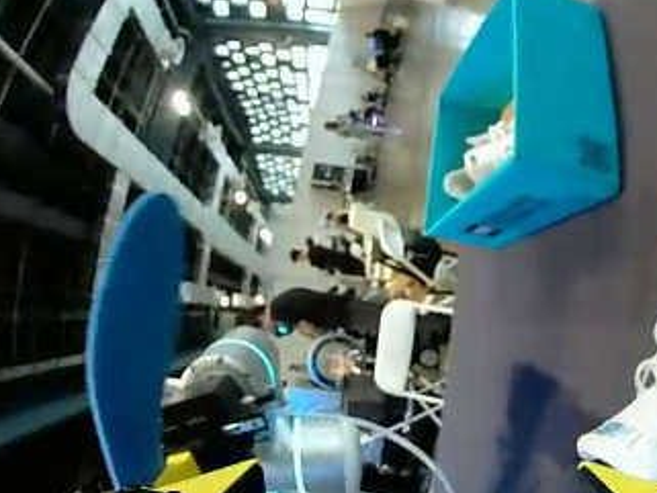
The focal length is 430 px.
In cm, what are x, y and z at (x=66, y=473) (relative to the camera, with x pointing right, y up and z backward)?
(-406.4, -299.1, -483.5)

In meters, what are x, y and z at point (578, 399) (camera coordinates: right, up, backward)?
(0.288, -0.176, -0.418)

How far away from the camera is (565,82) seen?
424 millimetres

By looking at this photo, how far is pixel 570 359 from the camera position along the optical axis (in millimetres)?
454

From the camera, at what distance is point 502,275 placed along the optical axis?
710mm

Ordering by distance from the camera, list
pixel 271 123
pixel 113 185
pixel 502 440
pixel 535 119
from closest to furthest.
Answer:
pixel 535 119 < pixel 502 440 < pixel 113 185 < pixel 271 123

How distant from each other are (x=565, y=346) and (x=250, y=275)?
7.609 meters

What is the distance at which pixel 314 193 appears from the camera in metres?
7.401

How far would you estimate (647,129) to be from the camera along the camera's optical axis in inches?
14.14

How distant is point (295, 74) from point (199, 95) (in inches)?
72.23

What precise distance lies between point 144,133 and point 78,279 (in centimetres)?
248.1

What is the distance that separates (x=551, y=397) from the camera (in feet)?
1.563

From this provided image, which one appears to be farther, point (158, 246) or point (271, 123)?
point (271, 123)

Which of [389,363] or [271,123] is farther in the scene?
[271,123]

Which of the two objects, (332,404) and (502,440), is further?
(332,404)

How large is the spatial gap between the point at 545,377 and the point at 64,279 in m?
6.193

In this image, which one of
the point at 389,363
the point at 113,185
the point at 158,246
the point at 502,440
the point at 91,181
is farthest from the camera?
the point at 113,185

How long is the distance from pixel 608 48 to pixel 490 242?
1.267ft

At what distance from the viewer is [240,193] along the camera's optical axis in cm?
813.7

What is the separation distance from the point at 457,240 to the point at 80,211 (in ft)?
19.885

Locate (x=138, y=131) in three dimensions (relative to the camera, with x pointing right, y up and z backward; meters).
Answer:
(-3.151, 1.919, -6.408)

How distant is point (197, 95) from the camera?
7.418 meters

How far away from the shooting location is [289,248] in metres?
7.421
